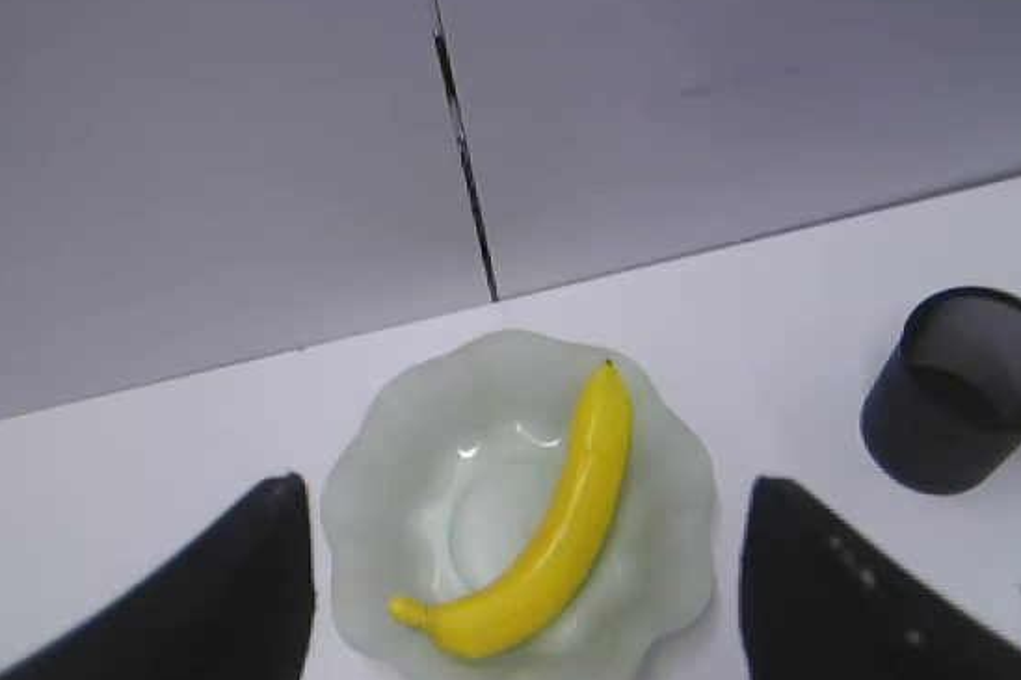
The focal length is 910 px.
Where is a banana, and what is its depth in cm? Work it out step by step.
Pixel: (549, 536)
Endpoints: (438, 649), (631, 432)
Size in pixels = √((631 − 438)² + (649 − 432)²) = 290 px
Real size ≈ 15.9 cm
Depth = focal length × real size ÷ size in pixels = 910 × 15.9 ÷ 290 = 49.9 cm
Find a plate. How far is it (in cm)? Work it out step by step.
Pixel: (661, 582)
Endpoints: (396, 672), (649, 377)
Size in pixels = √((649 − 396)² + (672 − 377)²) = 389 px
Real size ≈ 21.4 cm
Depth = focal length × real size ÷ size in pixels = 910 × 21.4 ÷ 389 = 50.1 cm
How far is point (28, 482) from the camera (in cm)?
60.3
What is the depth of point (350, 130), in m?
0.476
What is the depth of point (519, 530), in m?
0.551
